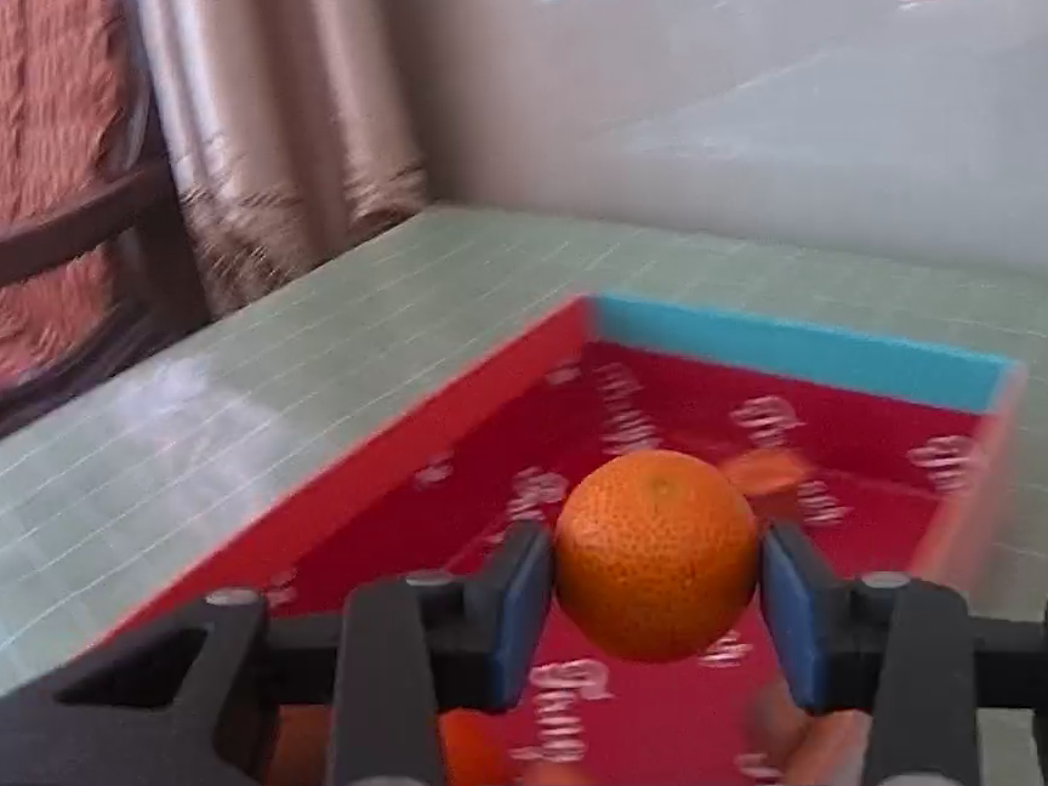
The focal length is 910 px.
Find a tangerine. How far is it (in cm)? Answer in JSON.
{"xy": [654, 535], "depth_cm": 11.9}
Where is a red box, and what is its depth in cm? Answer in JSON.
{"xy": [904, 432], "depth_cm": 28.1}
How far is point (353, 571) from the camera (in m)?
0.254
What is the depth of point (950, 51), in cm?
43.0
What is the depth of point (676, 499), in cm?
12.4
